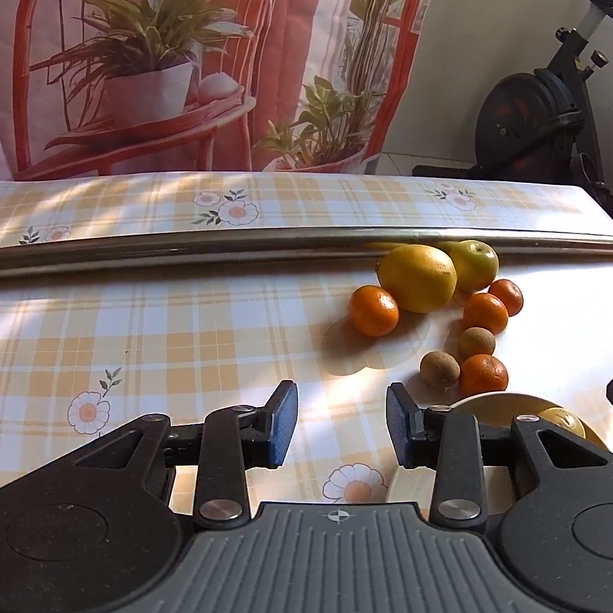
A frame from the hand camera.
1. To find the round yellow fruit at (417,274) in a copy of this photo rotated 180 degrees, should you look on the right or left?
Left
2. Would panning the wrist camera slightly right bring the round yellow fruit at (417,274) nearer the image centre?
Yes
